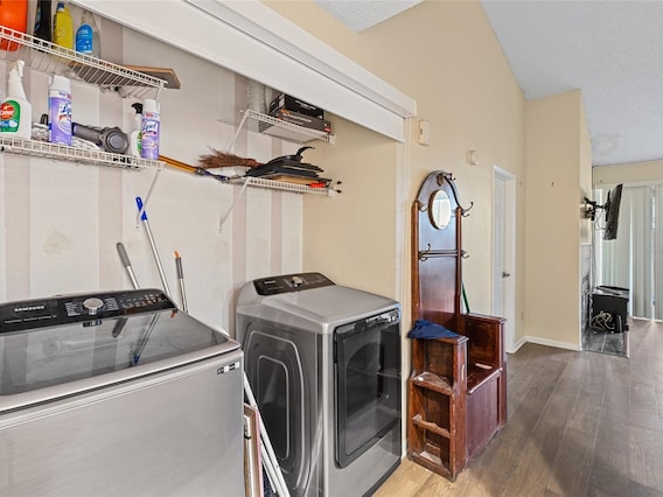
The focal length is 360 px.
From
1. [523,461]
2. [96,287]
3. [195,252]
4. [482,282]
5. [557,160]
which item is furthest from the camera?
[557,160]

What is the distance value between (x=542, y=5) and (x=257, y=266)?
3.42 m

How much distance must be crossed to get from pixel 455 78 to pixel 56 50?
2.76 metres

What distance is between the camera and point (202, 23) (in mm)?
1164

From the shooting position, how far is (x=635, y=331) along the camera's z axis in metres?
5.62

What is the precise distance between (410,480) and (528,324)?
3627 millimetres

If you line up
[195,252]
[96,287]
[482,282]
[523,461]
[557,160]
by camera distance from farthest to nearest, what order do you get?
1. [557,160]
2. [482,282]
3. [523,461]
4. [195,252]
5. [96,287]

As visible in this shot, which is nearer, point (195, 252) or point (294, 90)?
point (294, 90)

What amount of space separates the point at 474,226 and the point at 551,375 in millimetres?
1766

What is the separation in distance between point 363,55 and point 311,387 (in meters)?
1.71

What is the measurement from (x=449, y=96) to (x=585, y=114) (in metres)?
3.52

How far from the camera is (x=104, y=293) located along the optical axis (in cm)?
141

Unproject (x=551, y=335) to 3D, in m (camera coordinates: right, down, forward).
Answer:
(2.84, 1.13, 4.77)

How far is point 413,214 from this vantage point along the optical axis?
2.33 meters

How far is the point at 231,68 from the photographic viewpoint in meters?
1.26

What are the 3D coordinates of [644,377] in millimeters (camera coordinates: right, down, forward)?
(3079, 1270, 3654)

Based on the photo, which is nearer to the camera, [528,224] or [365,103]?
[365,103]

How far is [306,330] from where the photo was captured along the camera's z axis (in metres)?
1.67

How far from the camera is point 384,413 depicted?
2018 mm

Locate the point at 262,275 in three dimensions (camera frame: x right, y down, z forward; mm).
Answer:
(-440, 173, 2245)

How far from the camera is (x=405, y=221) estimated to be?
2.28 metres

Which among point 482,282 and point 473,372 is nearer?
point 473,372

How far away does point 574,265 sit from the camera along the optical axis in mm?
4580
